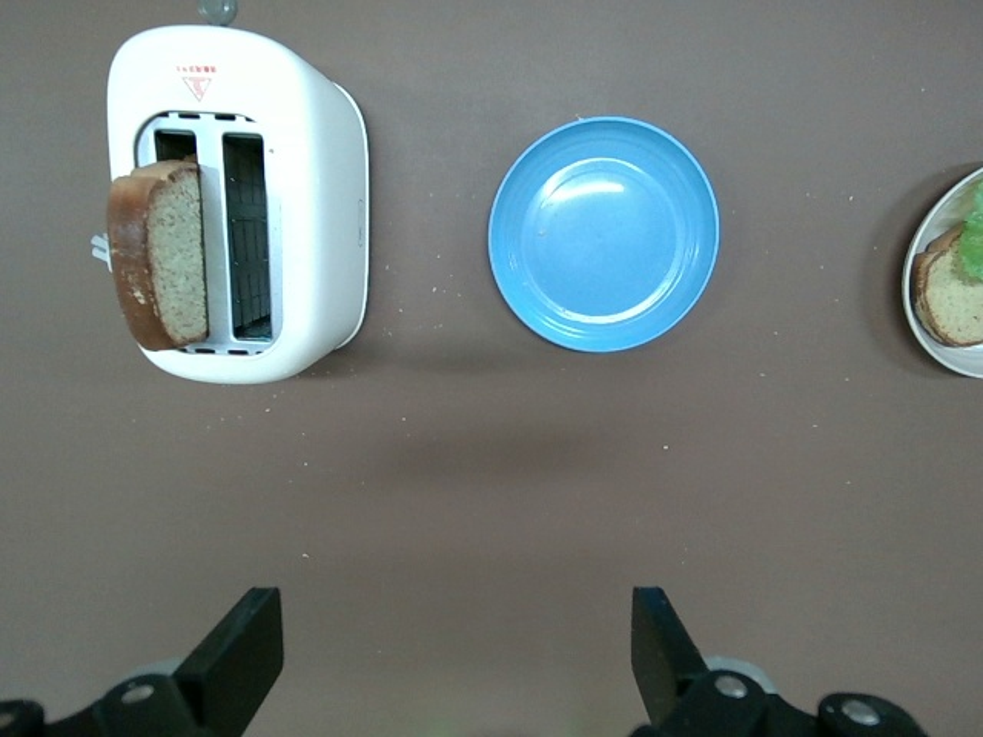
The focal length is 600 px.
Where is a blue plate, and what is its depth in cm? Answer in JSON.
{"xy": [605, 221], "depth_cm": 52.1}
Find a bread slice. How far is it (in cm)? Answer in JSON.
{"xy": [155, 203], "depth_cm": 31.5}
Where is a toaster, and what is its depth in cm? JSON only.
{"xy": [223, 99], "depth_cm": 35.2}
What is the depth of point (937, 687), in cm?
65.1
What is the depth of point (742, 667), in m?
0.634
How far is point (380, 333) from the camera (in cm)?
55.1
